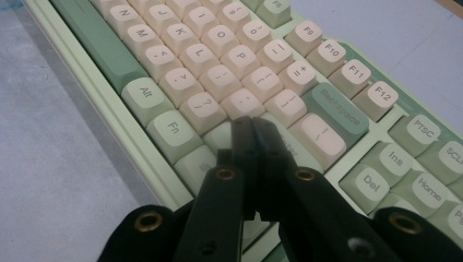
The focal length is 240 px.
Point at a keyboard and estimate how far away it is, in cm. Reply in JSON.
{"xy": [182, 64], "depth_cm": 12.9}
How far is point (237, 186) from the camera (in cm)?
6.7
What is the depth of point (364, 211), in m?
0.11
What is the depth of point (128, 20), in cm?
13.3
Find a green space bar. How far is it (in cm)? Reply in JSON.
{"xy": [121, 68], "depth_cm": 11.8}
